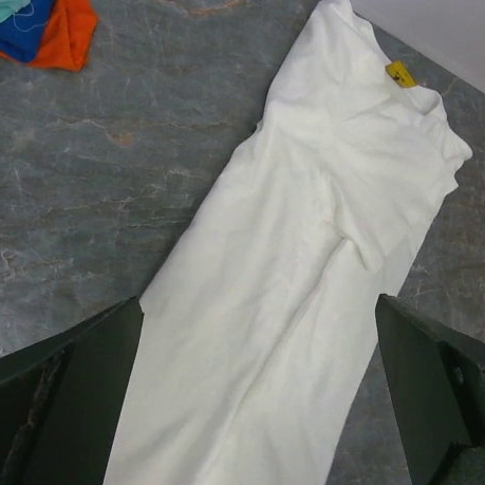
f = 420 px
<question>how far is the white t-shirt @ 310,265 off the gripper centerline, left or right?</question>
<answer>Right by 5.2 centimetres</answer>
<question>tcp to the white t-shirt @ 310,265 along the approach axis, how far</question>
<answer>18.4 centimetres</answer>
